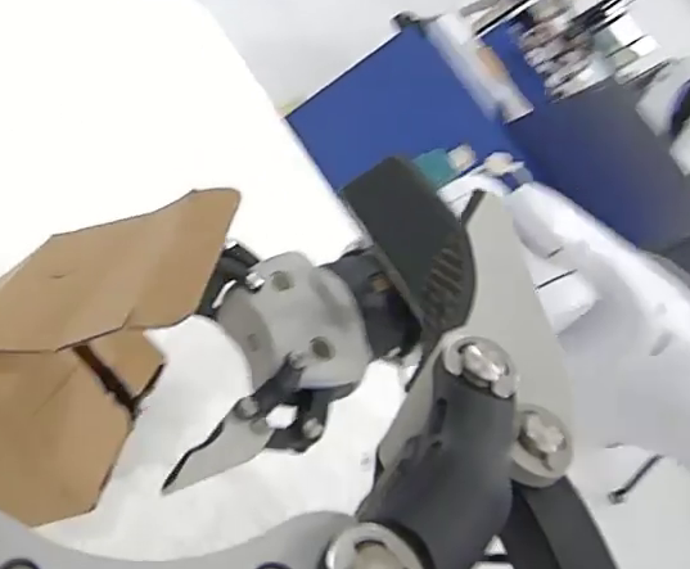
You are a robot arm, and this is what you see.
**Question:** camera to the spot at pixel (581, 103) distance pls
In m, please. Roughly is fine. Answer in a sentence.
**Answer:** Looking through the camera, the spot at pixel (581, 103) is about 1.13m away.

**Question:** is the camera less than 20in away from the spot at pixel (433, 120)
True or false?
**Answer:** false

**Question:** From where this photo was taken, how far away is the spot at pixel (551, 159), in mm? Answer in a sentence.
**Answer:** The distance between the lens and the spot at pixel (551, 159) is 1182mm.

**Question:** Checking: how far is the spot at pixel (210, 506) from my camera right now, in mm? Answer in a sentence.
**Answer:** The estimated depth of the spot at pixel (210, 506) from the camera is 386mm.

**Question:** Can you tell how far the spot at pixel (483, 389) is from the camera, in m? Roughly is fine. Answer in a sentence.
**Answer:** The spot at pixel (483, 389) is at a depth of 0.09m.

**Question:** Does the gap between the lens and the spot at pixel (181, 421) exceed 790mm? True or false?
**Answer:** false

